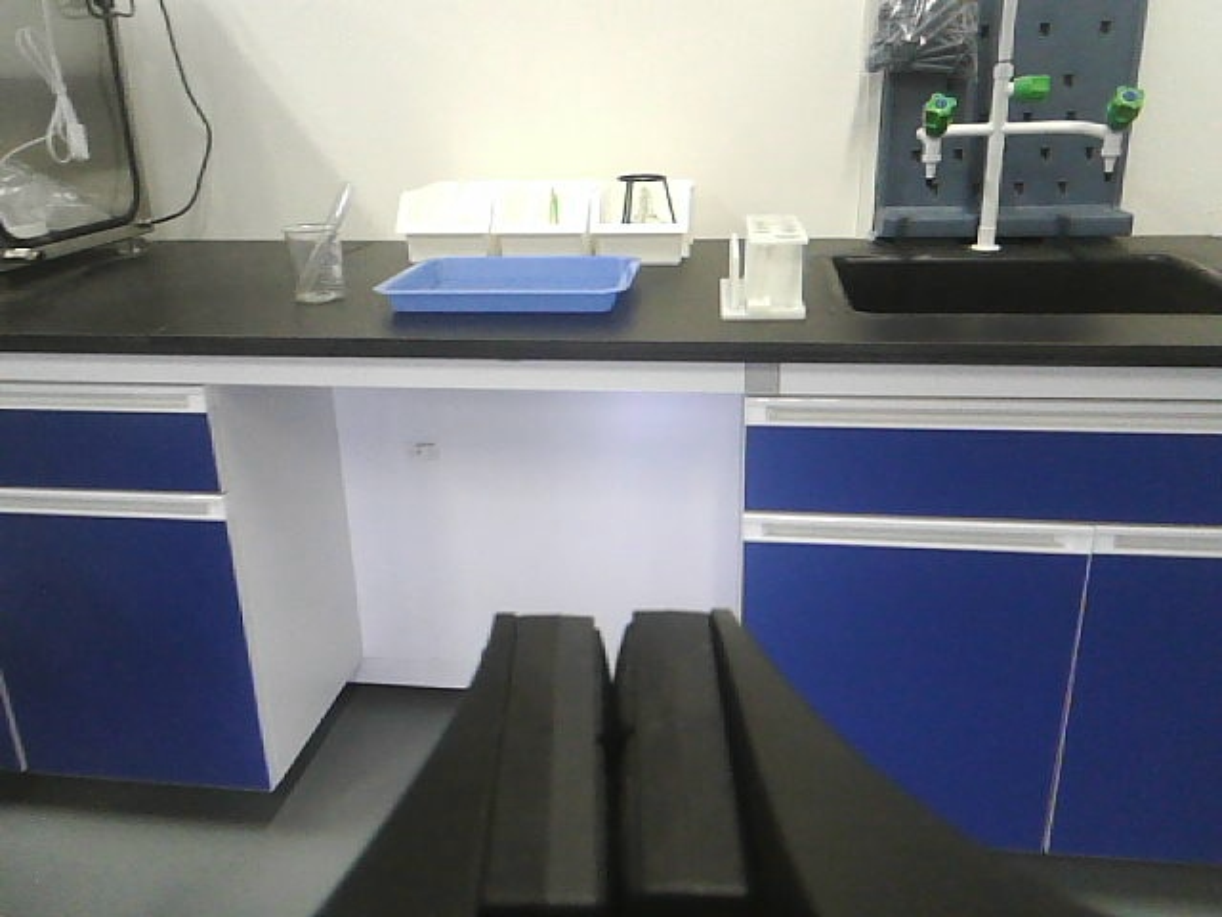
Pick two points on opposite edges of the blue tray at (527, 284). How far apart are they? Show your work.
Physical size: about 33.0 cm
Edges: (382, 284), (631, 284)
Apparent size = 631 - 382 = 249 px
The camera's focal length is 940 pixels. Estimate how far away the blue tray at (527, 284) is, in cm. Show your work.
Depth = focal length * physical size / apparent size = 940 * 33.0 / 249 = 124.6 cm
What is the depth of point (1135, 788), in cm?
117.4
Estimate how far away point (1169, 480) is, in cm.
104.7
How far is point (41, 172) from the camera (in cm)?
151.9
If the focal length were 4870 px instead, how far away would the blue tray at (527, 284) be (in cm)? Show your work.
Depth = focal length * physical size / apparent size = 4870 * 33.0 / 249 = 645.4 cm
